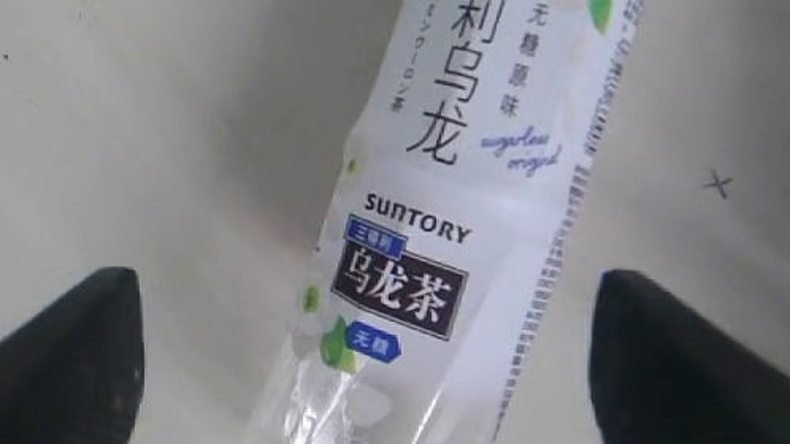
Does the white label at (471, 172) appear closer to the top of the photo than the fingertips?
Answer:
yes
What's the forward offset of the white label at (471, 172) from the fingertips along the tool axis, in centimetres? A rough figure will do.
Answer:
6
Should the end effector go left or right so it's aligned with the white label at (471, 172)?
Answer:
right
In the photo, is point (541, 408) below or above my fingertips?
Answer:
below
